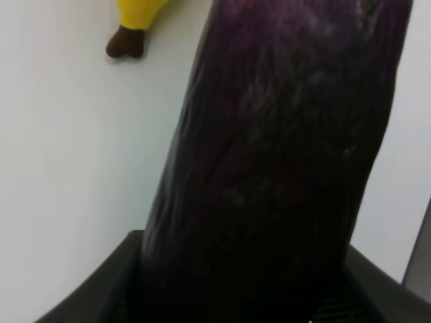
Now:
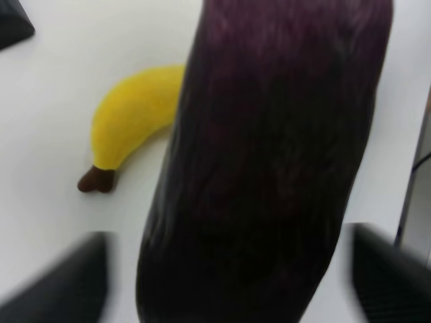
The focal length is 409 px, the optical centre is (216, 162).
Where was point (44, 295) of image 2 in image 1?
on the gripper
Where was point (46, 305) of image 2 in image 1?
on the gripper
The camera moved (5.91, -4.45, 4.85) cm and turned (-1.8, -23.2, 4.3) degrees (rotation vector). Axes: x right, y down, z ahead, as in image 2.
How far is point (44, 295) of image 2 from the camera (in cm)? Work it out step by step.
Match in image 1: it moves with the camera, so can't triangulate
Depth by eye ≈ 9.3 cm
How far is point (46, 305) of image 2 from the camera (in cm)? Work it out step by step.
Match in image 1: it moves with the camera, so can't triangulate
Depth by eye ≈ 9.2 cm
